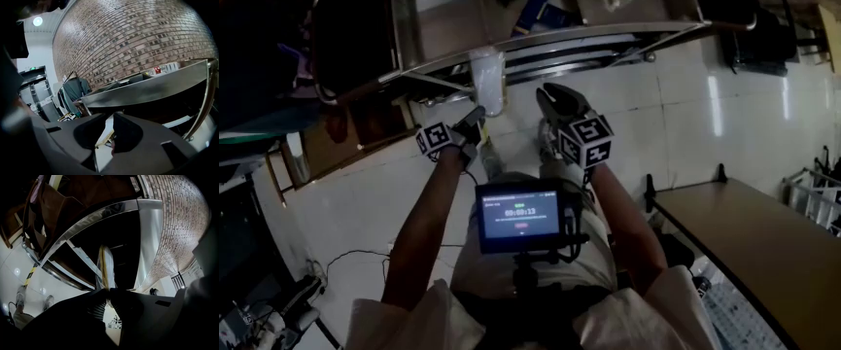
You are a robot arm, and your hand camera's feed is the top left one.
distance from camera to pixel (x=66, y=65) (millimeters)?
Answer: 1230 millimeters
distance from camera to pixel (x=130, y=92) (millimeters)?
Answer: 174 millimeters
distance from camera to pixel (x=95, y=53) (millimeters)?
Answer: 728 millimeters
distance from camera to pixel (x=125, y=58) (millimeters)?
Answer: 578 millimeters
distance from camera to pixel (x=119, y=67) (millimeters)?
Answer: 649 millimeters
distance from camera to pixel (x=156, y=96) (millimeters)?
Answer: 137 millimeters
